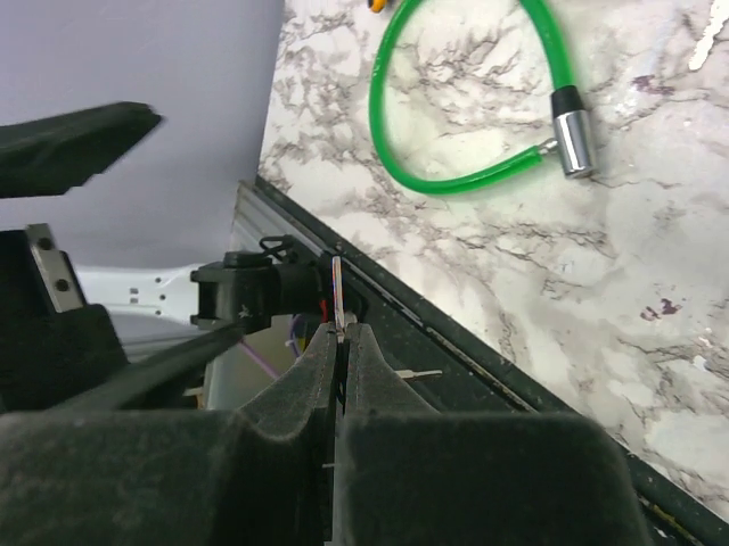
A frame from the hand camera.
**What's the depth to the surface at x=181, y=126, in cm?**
66.2 cm.

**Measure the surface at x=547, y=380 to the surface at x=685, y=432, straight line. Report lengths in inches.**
3.5 in.

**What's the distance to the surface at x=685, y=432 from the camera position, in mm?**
256 mm.

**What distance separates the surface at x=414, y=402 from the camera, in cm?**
8.3 cm.

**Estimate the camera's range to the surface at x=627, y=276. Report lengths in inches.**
10.9 in.

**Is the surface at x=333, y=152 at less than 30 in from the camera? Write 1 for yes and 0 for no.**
1

